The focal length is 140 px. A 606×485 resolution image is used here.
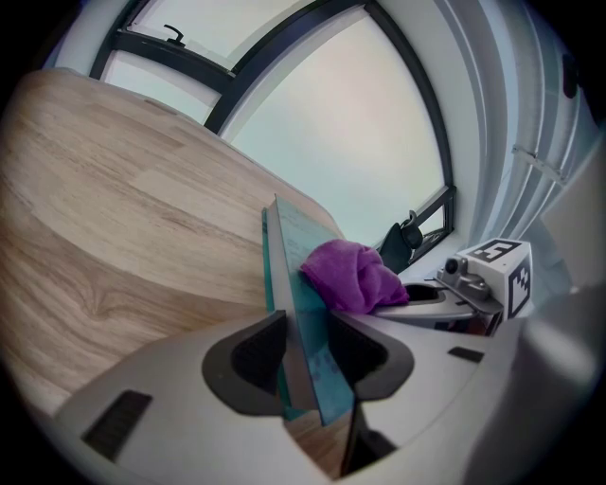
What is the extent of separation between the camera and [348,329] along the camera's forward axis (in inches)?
3.29

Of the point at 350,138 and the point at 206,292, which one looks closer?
the point at 206,292

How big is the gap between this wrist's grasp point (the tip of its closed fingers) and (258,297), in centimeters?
4.8

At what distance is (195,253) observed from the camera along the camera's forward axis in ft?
0.33

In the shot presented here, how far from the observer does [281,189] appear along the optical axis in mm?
364

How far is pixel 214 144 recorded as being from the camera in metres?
0.26

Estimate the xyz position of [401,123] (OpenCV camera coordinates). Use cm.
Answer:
(61.8, -73.7, 62.9)

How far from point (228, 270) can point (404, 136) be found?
1.17 meters

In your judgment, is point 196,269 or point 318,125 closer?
point 196,269

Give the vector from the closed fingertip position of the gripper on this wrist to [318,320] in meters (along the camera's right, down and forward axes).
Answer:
(0.006, 0.015, 0.004)

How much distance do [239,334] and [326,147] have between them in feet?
2.89

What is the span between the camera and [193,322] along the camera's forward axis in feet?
0.23

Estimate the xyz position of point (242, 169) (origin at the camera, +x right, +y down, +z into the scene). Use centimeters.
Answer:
(-13.0, -15.8, 27.7)

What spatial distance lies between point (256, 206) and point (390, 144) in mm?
993

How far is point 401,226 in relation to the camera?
29.99 inches

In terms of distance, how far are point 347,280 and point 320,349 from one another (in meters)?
0.06

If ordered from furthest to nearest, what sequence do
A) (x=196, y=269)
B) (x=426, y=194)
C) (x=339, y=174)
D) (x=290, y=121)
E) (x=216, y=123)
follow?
(x=426, y=194) → (x=339, y=174) → (x=290, y=121) → (x=216, y=123) → (x=196, y=269)

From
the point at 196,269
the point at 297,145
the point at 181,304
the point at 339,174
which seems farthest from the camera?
the point at 339,174

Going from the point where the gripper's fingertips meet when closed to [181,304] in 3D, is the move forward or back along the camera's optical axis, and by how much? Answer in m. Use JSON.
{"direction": "back", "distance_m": 0.038}

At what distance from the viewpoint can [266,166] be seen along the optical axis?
2.400 ft

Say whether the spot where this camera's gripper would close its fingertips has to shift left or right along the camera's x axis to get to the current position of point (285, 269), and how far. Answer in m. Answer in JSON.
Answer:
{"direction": "left", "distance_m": 0.024}

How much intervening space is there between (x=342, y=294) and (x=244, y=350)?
7.4 cm

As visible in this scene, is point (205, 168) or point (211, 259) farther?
point (205, 168)

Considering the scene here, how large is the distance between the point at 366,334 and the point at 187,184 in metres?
0.22

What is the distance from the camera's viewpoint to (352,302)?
9.9 cm

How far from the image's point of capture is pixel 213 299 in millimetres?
90

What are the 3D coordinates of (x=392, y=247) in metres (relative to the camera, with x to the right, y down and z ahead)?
(0.528, 0.037, 0.760)
